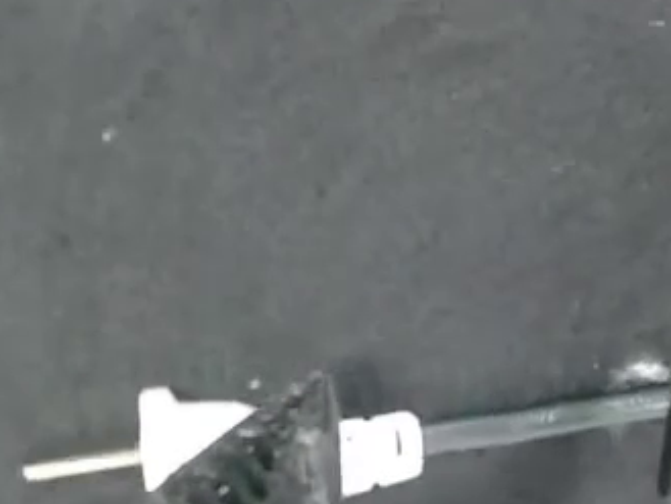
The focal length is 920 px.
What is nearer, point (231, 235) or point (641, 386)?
point (231, 235)

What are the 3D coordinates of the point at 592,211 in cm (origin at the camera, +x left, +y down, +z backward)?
(-3.7, -0.6, -13.2)

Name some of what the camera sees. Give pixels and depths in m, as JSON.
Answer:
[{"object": "white two-prong plug", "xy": [176, 429], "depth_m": 0.131}]

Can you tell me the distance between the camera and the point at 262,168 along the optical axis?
12.1cm

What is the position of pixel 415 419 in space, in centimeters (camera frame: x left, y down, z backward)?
(-1.2, 2.5, -13.8)

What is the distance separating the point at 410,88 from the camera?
121 millimetres

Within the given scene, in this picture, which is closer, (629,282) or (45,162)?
(45,162)

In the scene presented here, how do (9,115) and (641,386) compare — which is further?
(641,386)

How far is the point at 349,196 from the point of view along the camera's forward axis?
0.408ft

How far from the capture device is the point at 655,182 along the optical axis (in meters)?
0.132

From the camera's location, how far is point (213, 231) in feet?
0.402

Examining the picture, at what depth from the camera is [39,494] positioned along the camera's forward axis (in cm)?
13.2

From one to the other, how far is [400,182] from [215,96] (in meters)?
0.027

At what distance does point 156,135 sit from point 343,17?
27mm

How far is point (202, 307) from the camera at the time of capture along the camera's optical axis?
12.6 cm

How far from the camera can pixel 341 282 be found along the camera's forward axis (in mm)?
128

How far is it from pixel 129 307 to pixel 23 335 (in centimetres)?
1.4

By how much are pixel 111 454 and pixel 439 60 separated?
0.230ft
